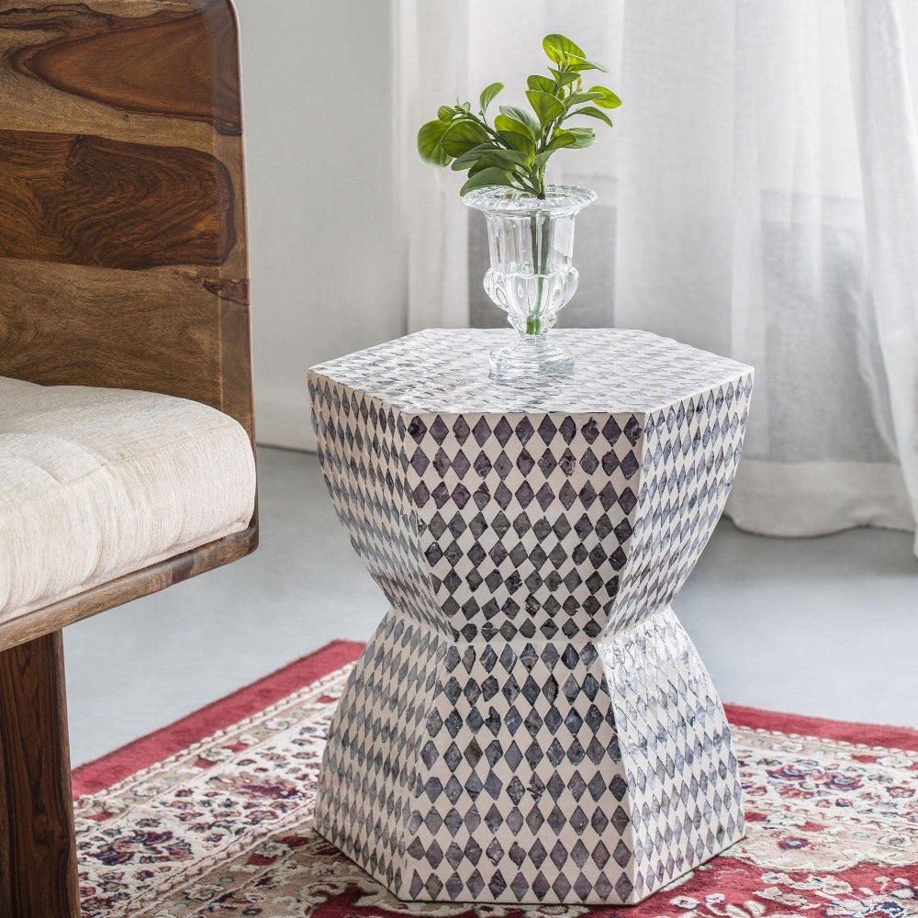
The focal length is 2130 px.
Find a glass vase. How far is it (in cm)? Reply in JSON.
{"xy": [531, 271], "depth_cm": 191.4}
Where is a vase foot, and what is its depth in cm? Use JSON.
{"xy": [530, 360], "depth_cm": 194.0}
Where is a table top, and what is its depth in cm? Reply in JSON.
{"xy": [582, 391], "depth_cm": 186.5}
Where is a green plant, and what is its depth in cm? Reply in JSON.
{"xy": [519, 128], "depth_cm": 188.8}
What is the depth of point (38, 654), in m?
1.75
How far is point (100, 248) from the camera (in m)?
1.76
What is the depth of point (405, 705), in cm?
193.3
